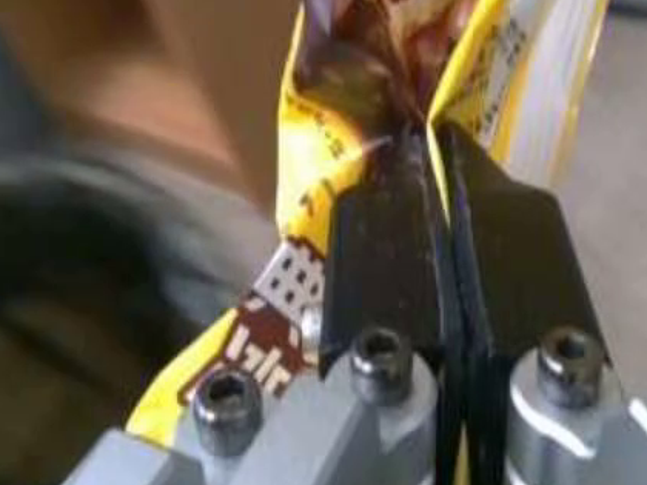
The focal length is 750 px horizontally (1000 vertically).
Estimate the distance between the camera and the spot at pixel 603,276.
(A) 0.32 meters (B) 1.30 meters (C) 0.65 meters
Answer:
(C) 0.65 meters
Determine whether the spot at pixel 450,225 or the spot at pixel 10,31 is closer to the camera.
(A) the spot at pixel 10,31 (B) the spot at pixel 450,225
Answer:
(B) the spot at pixel 450,225
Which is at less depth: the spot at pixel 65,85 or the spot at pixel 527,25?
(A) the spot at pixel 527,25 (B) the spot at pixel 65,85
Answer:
(A) the spot at pixel 527,25
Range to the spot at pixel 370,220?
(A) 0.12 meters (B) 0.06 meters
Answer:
(A) 0.12 meters
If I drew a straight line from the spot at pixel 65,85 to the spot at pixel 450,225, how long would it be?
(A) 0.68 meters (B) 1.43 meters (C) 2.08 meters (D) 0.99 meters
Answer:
(D) 0.99 meters
